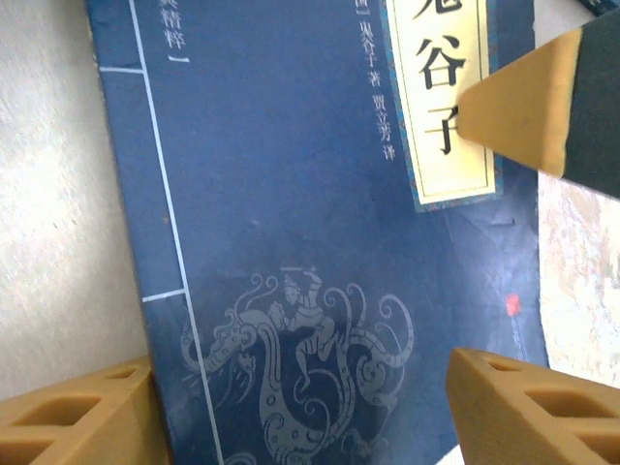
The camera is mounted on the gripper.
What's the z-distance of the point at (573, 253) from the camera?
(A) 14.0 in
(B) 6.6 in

(B) 6.6 in

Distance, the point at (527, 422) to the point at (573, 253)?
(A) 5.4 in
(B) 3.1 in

(A) 5.4 in

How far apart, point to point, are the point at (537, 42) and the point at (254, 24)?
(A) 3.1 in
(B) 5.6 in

(B) 5.6 in

